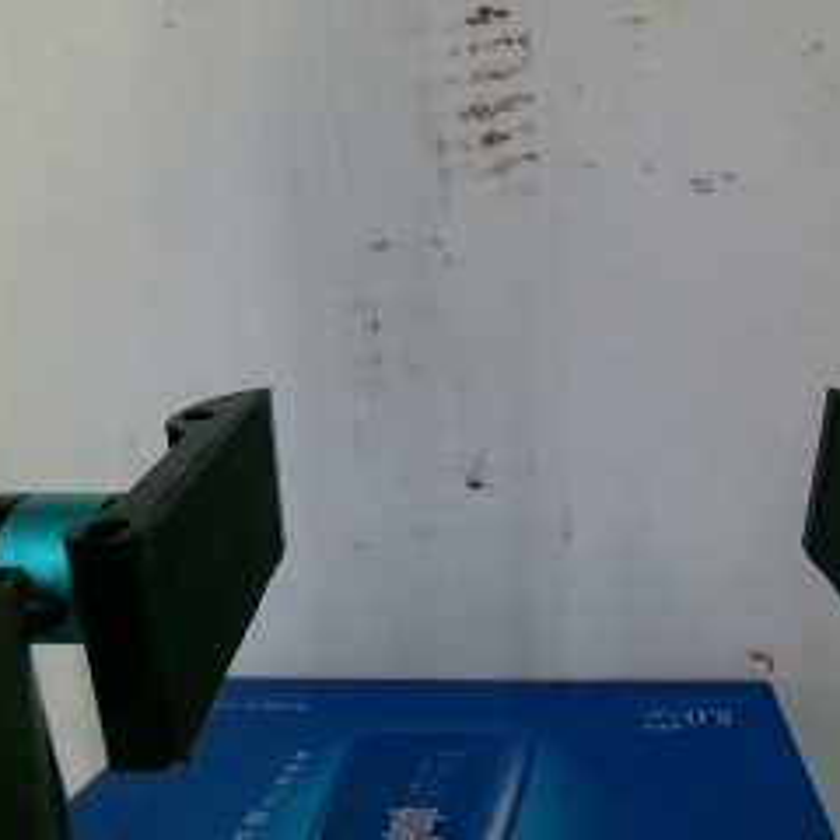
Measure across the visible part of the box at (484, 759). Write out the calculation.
True span ≈ 21.4 cm
Opposite edges: (194, 759), (799, 759)
Apparent span = 799 − 194 = 605 px
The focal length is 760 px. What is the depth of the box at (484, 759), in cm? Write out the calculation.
Depth = focal length × true span / apparent span = 760 × 21.4 / 605 = 26.9 cm
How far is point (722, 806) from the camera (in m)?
0.23
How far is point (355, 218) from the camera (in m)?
0.30
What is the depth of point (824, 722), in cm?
30.5
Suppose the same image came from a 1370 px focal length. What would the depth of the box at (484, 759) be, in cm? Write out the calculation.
Depth = focal length × true span / apparent span = 1370 × 21.4 / 605 = 48.5 cm
